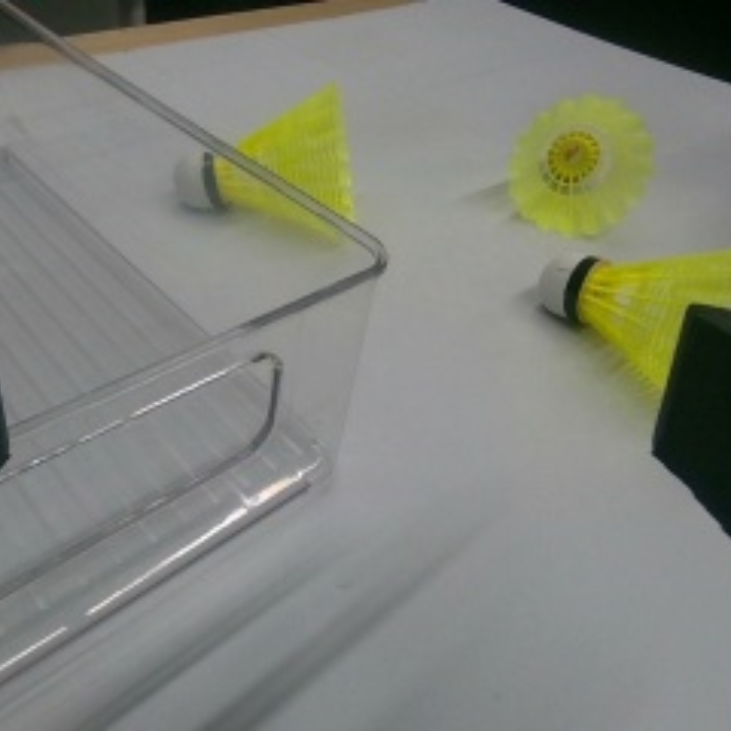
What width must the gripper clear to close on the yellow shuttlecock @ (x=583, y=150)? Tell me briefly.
Maybe 2.5 in.
